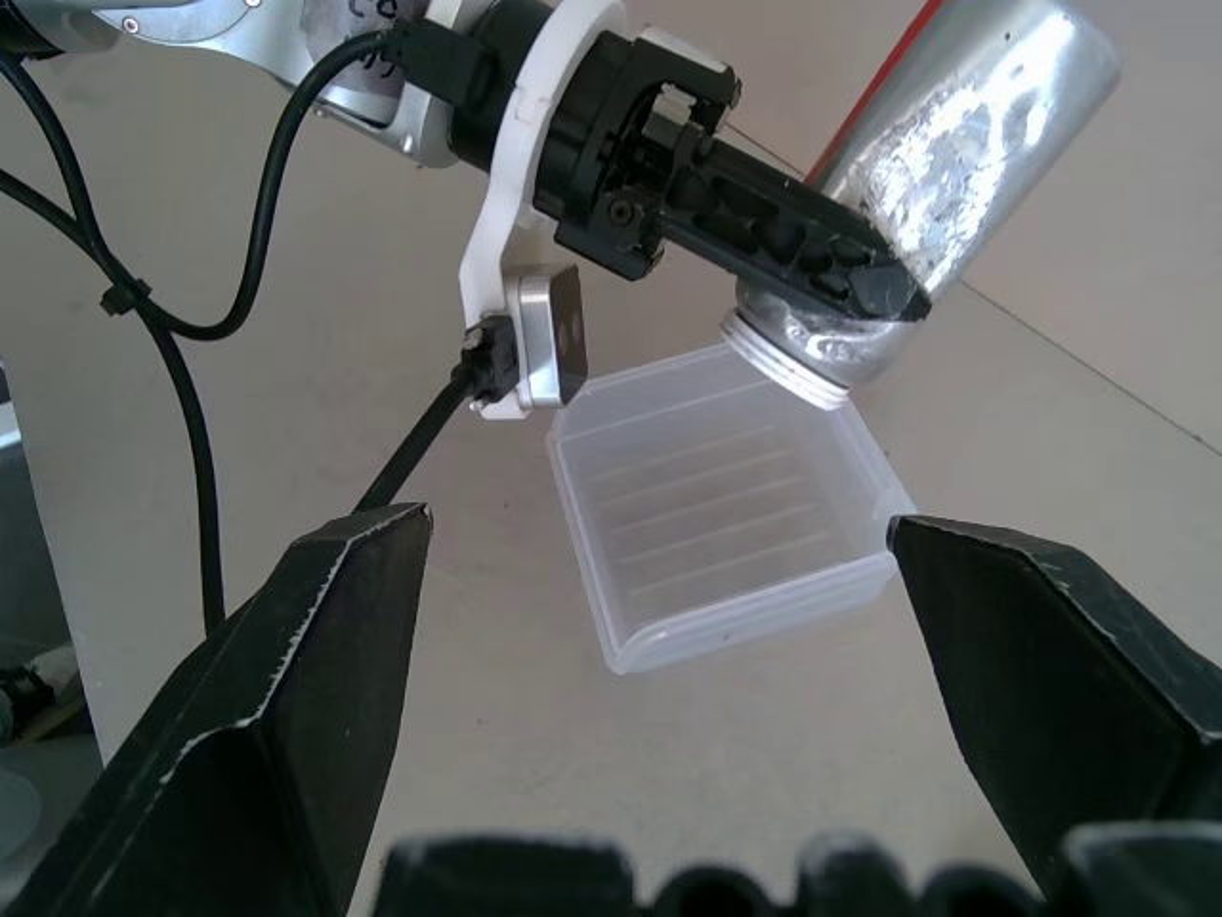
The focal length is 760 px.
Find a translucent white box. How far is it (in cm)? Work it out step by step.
Pixel: (732, 507)
Opposite edges: (573, 538), (880, 452)
Span in the image = sqrt((880 - 573)^2 + (538 - 452)^2) = 319 px
Real span: about 12.6 cm
Depth = focal length * real span / span in the image = 760 * 12.6 / 319 = 30.0 cm
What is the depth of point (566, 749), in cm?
25.7
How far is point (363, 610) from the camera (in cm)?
7.8
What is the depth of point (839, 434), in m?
0.312
